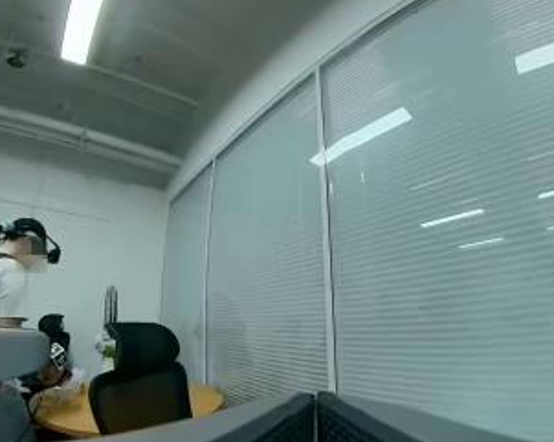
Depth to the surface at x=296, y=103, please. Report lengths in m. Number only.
1.51
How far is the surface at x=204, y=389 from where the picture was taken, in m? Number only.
1.52
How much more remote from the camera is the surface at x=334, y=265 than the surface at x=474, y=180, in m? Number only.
0.34
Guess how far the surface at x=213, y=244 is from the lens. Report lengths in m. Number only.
1.94
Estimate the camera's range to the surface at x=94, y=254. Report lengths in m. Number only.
2.67
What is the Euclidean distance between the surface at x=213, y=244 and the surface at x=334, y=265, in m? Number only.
1.13
